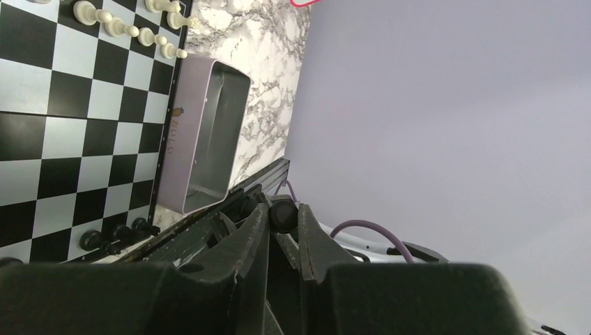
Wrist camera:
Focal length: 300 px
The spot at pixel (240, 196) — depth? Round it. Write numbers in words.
twenty-five inches

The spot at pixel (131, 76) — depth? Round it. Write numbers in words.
eleven inches

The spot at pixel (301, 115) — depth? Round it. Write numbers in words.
thirty-five inches

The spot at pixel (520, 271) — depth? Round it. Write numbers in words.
thirty-three inches

